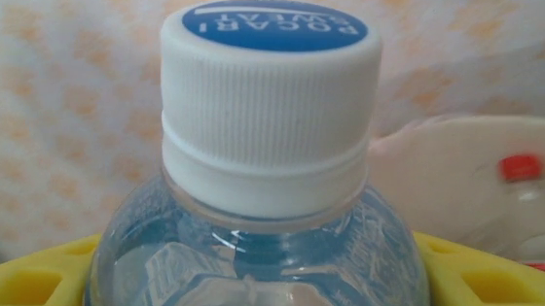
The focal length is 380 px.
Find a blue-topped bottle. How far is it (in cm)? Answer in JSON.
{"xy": [267, 101], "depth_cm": 6.0}
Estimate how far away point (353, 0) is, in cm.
39.1
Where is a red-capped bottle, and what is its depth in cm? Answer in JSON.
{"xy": [522, 168], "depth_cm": 30.1}
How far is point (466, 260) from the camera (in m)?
0.074
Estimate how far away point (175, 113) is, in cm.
6.7
